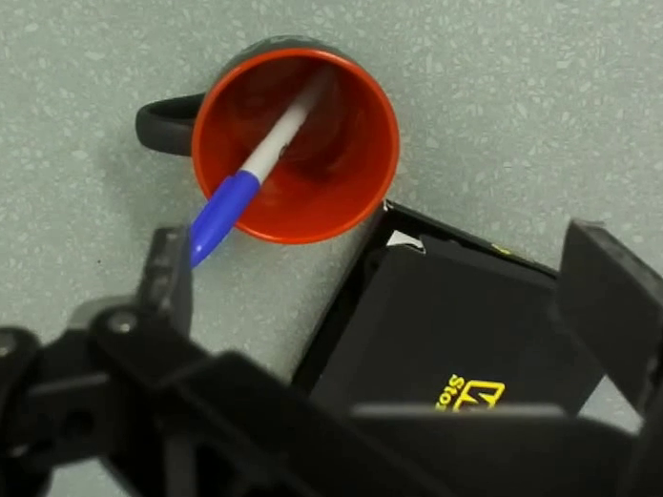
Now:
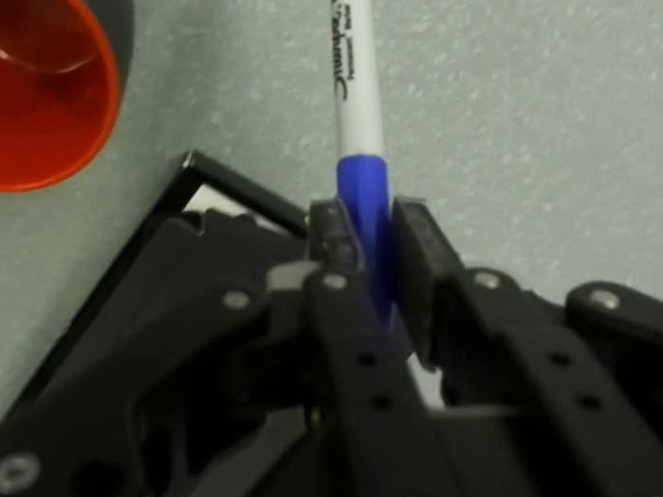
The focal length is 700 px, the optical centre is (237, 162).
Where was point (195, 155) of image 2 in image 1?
[389, 202]
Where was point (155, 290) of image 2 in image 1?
[384, 318]
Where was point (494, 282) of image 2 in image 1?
on the gripper
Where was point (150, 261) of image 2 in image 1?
[378, 290]
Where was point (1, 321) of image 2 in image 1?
hidden
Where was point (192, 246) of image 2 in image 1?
[415, 269]
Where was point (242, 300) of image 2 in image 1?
on the gripper
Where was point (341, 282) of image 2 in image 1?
on the gripper
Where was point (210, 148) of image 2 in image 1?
[397, 197]
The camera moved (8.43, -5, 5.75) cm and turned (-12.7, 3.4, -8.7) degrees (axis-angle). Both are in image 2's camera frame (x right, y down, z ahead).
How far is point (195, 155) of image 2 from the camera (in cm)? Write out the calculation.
Match in image 1: (389, 202)
Lens distortion: small
Corrected for the turn = (389, 202) rotated by (12.7, -3.4, 8.7) degrees = (351, 66)
Shift in x = 351 - 195 = 156 px
Pixels from centre = 351 - 237 = 114 px
Depth = (focal length · move right - pixels from centre · move ahead) / shift = (700 · 8.43 - 114 · 5.75) / 156 = (5901 - 655.5) / 156 = 5245.5 / 156 = 33.6 cm
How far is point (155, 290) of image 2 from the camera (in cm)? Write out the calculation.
Match in image 1: (384, 318)
Lens distortion: small
Corrected for the turn = (384, 318) rotated by (12.7, -3.4, 8.7) degrees = (325, 177)
Shift in x = 325 - 155 = 170 px
Pixels from centre = 325 - 237 = 88 px
Depth = (focal length · move right - pixels from centre · move ahead) / shift = (700 · 8.43 - 88 · 5.75) / 170 = (5901 - 506) / 170 = 5395 / 170 = 31.7 cm
